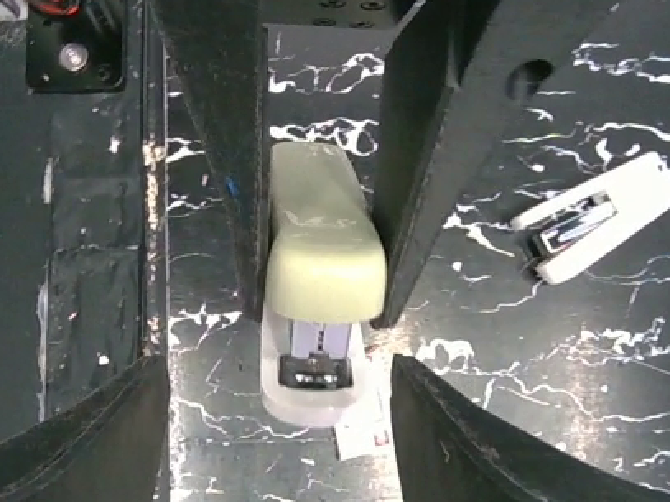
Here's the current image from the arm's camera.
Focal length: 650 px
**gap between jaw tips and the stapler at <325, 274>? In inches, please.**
1.0 inches.

